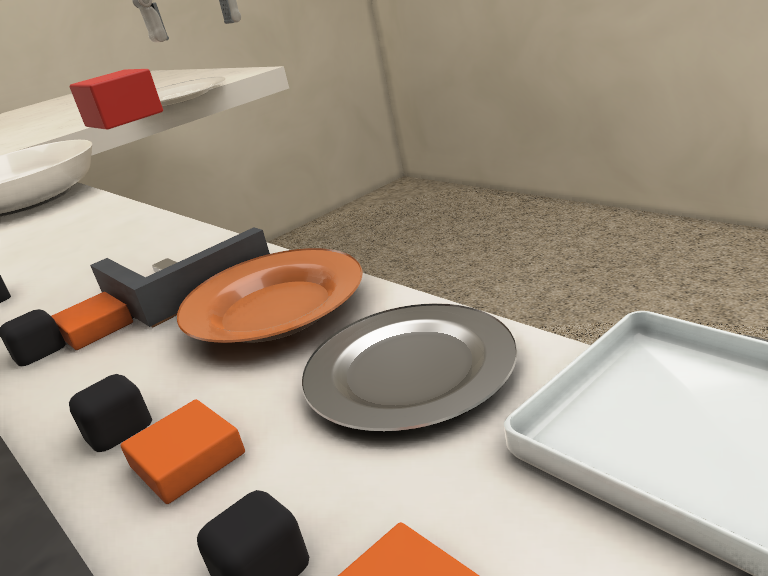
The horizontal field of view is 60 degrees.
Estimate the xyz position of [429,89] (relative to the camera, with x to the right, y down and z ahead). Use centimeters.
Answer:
(22.9, -100.0, 337.6)

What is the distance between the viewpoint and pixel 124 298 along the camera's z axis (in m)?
0.557

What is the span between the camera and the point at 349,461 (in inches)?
13.85

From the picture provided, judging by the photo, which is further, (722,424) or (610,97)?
(610,97)

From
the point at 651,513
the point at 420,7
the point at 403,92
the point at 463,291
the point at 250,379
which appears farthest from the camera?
the point at 403,92

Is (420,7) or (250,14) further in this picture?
(420,7)

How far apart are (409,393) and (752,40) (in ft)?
7.688

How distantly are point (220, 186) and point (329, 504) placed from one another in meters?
2.900

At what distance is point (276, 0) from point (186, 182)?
0.933 meters

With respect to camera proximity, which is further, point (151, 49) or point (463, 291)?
point (151, 49)

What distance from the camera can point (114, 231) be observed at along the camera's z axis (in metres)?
0.792

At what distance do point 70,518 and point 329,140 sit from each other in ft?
10.477

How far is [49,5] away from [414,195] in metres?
1.818

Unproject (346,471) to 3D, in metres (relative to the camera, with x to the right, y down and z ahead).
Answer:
(-0.019, 0.095, 0.346)

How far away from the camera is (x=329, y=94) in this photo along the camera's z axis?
3.362 m

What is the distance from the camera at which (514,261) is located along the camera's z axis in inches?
102.30

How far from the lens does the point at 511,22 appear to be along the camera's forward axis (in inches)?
112.19

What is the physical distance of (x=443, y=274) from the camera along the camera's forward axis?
2.618m

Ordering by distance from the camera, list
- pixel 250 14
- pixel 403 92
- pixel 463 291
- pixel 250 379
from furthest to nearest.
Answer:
pixel 403 92, pixel 250 14, pixel 463 291, pixel 250 379

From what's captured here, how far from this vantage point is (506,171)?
10.624 ft

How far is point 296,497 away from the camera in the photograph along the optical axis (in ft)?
1.101

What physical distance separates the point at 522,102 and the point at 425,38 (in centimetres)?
62.0

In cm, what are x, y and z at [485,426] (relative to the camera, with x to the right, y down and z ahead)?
(5.4, 7.3, 35.6)
